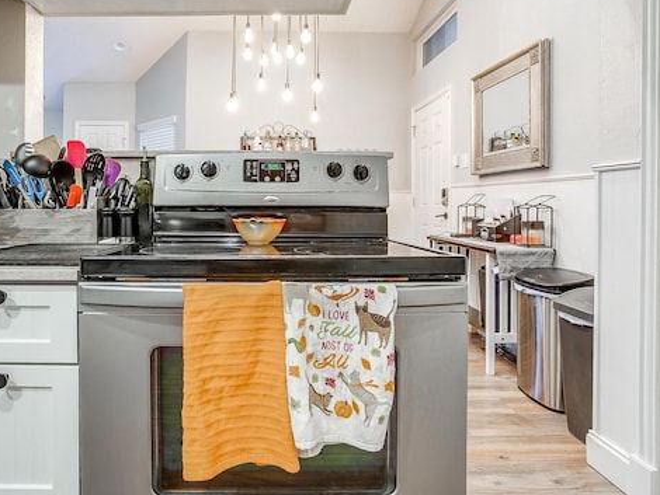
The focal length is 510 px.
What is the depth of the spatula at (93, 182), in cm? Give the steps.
Edges: (95, 150), (87, 207)
Real size ≈ 19.6 cm
Size in the image = √((95 - 87)² + (207 - 150)²) = 58 px
Depth = focal length × real size / size in the image = 510 × 19.6 / 58 = 172.3 cm
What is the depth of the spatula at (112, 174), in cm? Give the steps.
Edges: (112, 158), (109, 188)
Real size ≈ 10.6 cm
Size in the image = √((112 - 109)² + (188 - 158)²) = 30 px
Depth = focal length × real size / size in the image = 510 × 10.6 / 30 = 180.2 cm
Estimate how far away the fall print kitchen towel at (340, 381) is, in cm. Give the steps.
Edges: (314, 282), (314, 456)
Real size ≈ 36.9 cm
Size in the image = 456 - 282 = 174 px
Depth = focal length × real size / size in the image = 510 × 36.9 / 174 = 108.2 cm
